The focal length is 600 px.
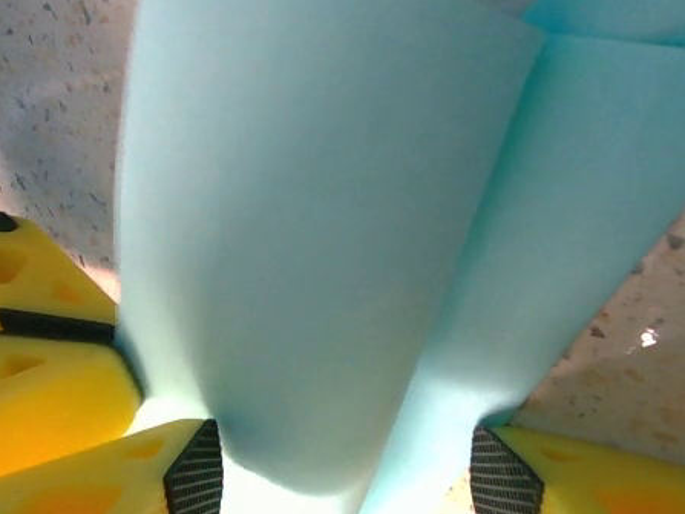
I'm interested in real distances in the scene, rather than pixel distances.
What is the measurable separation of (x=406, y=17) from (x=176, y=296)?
0.064 meters

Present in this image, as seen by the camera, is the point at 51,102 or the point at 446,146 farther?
the point at 51,102

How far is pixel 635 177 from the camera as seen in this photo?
0.204 ft

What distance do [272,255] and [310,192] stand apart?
14 mm

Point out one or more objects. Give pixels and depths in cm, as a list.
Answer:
- bulging paper [311,189]: 8.3 cm

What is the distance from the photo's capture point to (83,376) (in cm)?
9.1

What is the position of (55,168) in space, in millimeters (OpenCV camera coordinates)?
(-71, -22, 147)

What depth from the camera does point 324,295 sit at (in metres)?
0.089

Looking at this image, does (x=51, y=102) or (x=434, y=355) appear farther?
(x=51, y=102)

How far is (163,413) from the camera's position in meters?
0.113

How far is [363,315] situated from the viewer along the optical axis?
3.45 inches

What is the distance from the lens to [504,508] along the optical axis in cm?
8.5

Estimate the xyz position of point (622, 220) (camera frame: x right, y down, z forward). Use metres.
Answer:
(0.031, -0.004, 0.065)

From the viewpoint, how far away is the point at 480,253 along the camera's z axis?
7.6 centimetres

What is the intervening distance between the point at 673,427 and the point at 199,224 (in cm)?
7.3

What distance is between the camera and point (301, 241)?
87 millimetres

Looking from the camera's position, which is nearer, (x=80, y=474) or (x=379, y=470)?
(x=80, y=474)

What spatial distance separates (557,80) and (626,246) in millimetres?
20
